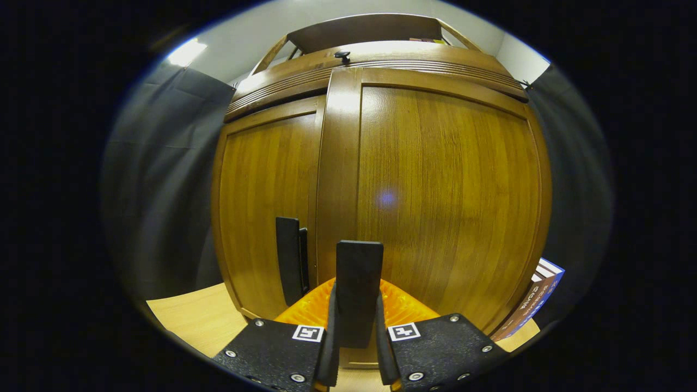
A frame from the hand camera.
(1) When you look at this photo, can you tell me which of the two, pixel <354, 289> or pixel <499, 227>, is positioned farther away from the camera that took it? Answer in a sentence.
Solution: Pixel <499, 227> is farther.
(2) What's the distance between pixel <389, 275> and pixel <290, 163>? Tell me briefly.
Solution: approx 8.0 inches
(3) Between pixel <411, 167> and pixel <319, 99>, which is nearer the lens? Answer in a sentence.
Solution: That would be pixel <411, 167>.
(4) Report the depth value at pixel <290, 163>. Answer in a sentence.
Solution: It's 8.8 inches away.
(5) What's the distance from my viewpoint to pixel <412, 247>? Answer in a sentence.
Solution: Pixel <412, 247> sits about 6.9 inches away.
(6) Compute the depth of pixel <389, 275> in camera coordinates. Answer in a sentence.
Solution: Its depth is about 7.1 inches.
